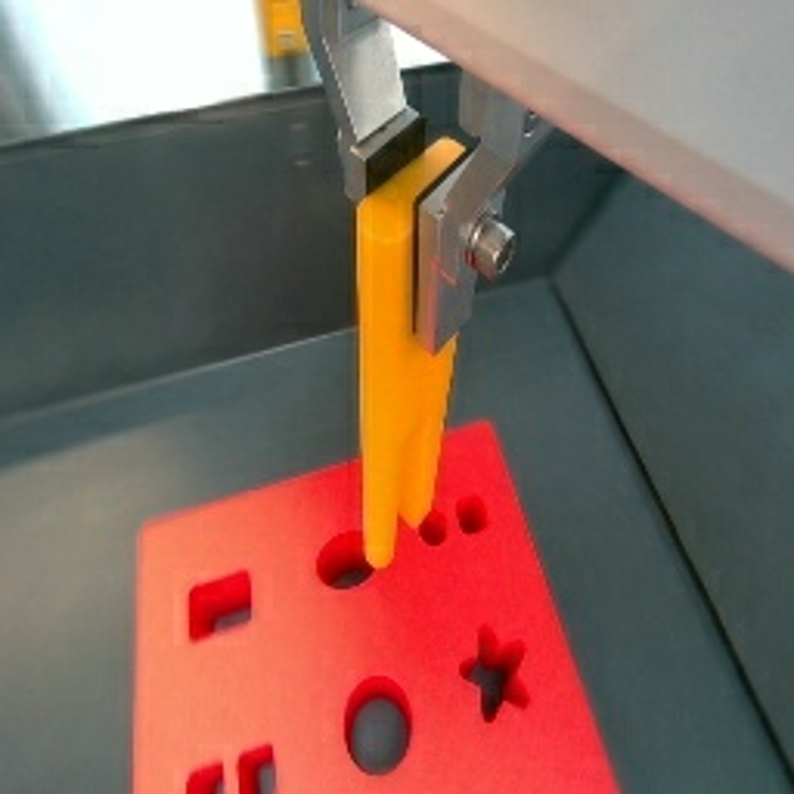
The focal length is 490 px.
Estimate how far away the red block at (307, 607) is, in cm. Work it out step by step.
Real size ~ 23.5 cm
Endpoints: (138, 607), (553, 607)
Size in pixels = 553 - 138 = 415 px
Depth = focal length * real size / size in pixels = 490 * 23.5 / 415 = 27.7 cm
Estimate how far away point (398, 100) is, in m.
0.126
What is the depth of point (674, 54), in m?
0.062
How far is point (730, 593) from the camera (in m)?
0.308
